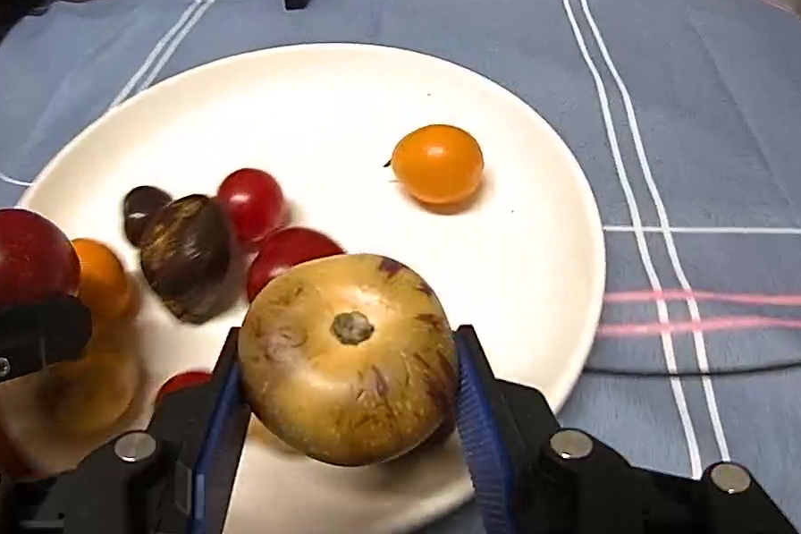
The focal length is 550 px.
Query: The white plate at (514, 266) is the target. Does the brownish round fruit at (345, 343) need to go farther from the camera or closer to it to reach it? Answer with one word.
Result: Farther
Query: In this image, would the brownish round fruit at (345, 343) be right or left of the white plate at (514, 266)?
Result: Left
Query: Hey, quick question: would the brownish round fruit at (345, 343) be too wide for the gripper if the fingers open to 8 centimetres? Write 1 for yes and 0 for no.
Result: 0
